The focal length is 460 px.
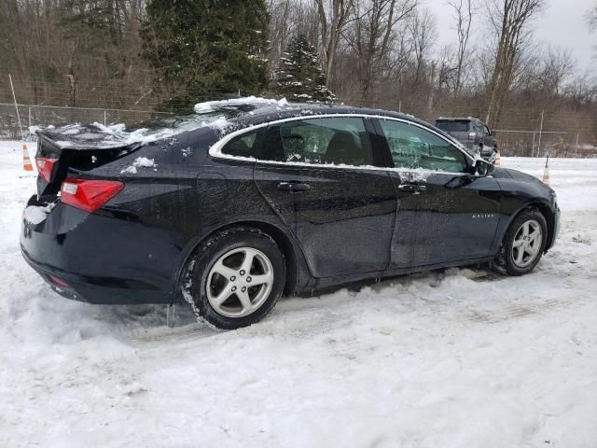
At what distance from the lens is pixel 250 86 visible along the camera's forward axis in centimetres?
1894

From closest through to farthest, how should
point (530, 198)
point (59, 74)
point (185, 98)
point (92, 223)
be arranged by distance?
point (92, 223) < point (530, 198) < point (185, 98) < point (59, 74)

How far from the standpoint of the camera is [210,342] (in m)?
3.04

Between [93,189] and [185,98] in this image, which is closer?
[93,189]

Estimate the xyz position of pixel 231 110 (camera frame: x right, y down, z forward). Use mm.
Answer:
(-514, -873, 3525)

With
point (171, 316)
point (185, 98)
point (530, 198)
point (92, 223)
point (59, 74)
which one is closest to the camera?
point (92, 223)

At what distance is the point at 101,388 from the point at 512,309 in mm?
3086

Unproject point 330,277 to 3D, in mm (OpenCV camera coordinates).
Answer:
(249, 415, 3537)

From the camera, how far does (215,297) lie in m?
3.12

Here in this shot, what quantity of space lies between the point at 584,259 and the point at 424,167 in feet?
8.73

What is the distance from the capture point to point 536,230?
4.64 meters

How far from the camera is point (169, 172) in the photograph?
2.87m

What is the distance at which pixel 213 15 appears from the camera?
1817 centimetres

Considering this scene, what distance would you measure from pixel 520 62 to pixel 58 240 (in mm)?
31755

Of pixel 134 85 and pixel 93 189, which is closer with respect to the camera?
pixel 93 189

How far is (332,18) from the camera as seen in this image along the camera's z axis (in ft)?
82.2

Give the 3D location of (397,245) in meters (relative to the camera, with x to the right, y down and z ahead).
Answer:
(0.81, 0.18, 3.74)

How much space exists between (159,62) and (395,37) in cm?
1739

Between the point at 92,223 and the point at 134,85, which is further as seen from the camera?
the point at 134,85

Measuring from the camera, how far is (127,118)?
60.7 feet

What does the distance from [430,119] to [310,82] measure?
6.77 meters

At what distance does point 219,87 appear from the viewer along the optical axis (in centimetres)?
1833

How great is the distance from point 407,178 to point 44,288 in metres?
3.10
